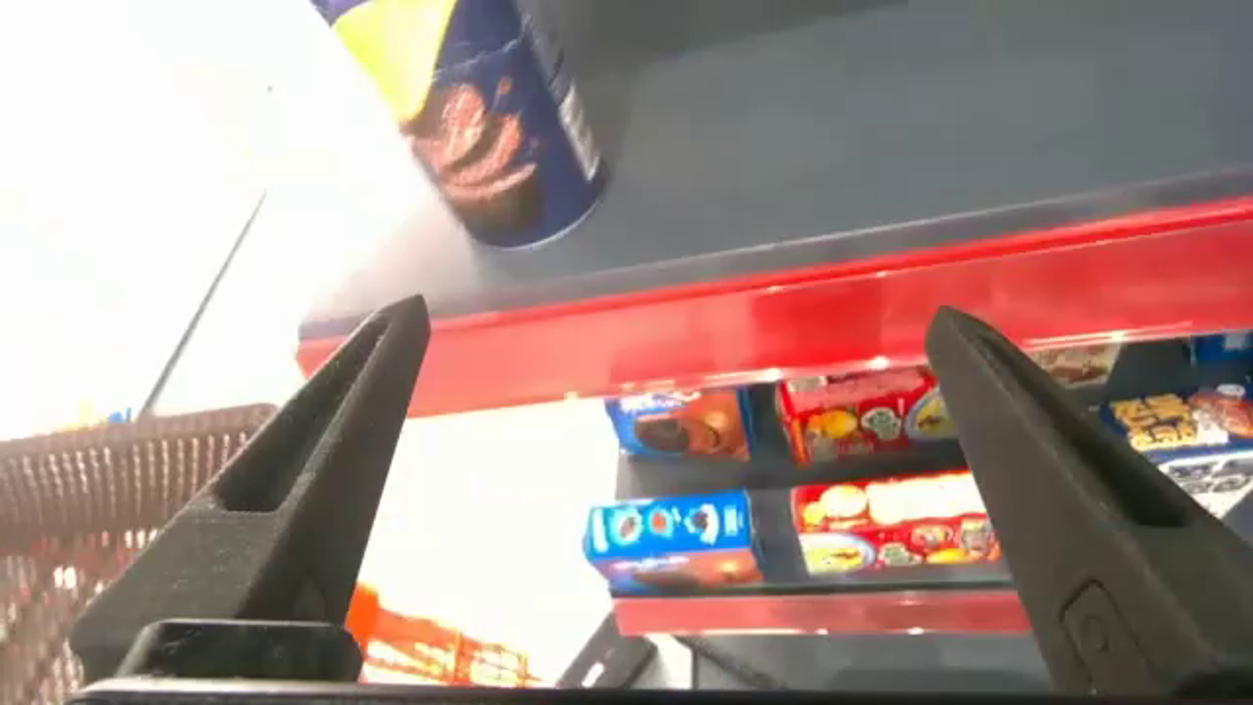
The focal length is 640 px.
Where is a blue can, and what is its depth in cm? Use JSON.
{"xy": [463, 61], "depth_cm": 19.3}
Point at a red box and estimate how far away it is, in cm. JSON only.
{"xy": [893, 521], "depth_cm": 44.0}
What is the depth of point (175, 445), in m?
0.349
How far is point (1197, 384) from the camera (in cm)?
38.2
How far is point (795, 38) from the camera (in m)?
0.278
